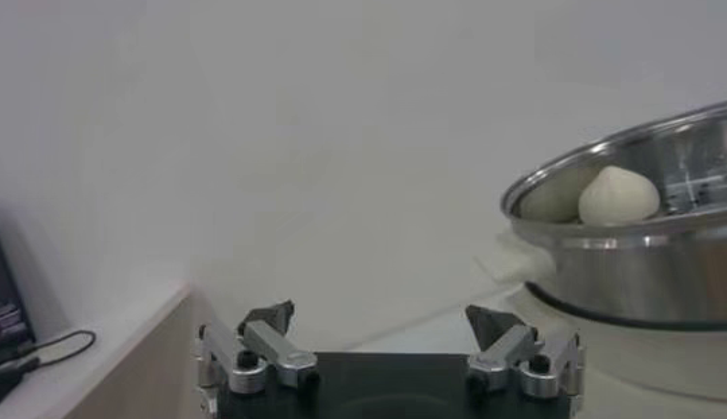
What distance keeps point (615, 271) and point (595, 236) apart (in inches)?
1.02

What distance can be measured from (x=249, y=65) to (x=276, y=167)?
16.5 cm

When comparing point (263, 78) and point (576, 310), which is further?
point (263, 78)

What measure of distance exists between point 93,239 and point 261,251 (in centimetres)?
29.0

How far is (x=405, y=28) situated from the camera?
2.225 ft

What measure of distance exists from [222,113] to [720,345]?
0.667 metres

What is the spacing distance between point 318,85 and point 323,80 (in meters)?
0.012

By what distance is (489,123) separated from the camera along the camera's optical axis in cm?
69.6

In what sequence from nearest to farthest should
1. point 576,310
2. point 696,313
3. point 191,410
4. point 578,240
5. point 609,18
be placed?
1. point 696,313
2. point 578,240
3. point 576,310
4. point 609,18
5. point 191,410

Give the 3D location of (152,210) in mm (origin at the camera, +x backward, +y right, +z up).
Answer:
(-737, -352, -2)

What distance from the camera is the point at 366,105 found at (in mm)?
699

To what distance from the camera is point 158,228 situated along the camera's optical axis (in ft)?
2.433

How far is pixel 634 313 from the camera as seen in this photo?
29.1 cm

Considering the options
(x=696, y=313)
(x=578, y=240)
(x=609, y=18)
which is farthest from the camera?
(x=609, y=18)

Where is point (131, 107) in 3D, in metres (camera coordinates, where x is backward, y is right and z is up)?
(-0.712, -0.376, 0.165)

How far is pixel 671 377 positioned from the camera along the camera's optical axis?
0.300m

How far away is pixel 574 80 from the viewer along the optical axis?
68.2 cm

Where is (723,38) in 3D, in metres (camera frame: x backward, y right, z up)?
(-0.669, 0.547, 0.259)

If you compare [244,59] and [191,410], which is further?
[191,410]

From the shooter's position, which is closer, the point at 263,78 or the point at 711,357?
the point at 711,357

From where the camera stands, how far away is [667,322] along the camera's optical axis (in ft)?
0.911

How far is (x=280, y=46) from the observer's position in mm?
689

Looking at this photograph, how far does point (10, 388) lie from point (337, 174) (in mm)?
499
